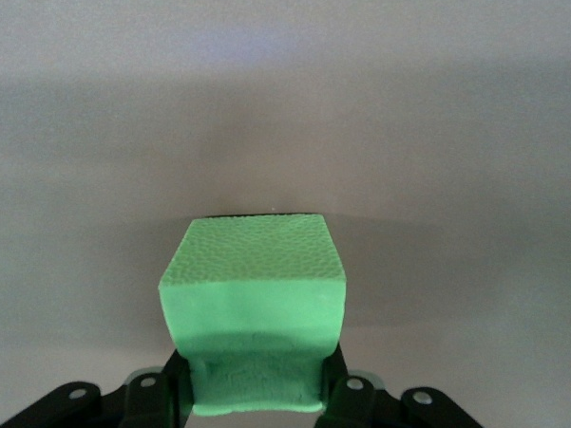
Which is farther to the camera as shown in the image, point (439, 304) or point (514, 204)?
point (439, 304)

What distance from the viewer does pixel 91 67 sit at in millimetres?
145

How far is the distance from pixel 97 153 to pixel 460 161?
160mm

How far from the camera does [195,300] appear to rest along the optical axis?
11.7 centimetres

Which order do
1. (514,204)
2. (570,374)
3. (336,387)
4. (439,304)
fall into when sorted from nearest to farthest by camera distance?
(336,387)
(514,204)
(439,304)
(570,374)

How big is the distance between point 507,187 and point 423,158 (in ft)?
0.143

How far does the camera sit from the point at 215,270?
0.122m

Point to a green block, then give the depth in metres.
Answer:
(254, 309), 0.120 metres

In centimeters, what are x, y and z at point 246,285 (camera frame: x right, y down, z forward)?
(-1.2, 2.3, 11.7)

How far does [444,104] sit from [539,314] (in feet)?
0.456

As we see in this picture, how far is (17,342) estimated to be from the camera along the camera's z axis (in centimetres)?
21.9

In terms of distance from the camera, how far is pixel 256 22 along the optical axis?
13.7 cm

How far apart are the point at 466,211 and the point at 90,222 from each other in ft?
0.594

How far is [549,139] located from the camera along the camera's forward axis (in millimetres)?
157

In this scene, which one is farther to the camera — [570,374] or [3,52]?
[570,374]

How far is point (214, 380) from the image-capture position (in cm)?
12.9

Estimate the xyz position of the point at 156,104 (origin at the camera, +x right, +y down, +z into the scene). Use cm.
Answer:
(-5.3, -4.5, 15.2)

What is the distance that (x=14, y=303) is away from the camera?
0.670ft
